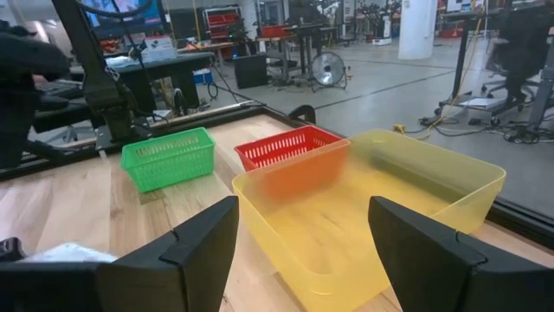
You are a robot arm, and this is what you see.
Out of reach or not: with a 500 mm straight-line reach from the fingertips, is the yellow plastic bin @ [310, 230] out of reach? Answer yes or no.
=> no
Moving the green basket @ [164, 160] horizontally to reach the red basket @ [273, 148]: right or left?
=> right
Which way in the image, up or down, should the robot move the green basket @ [164, 160] to put it at the yellow plastic bin @ [310, 230]?
=> down
In the camera image, is the yellow plastic bin @ [310, 230] up or down from the red basket @ [273, 148]?
=> down
If the gripper moves 700 mm straight forward, do its fingertips undershoot the position level with the red basket @ [273, 148]? Answer yes or no.
=> no
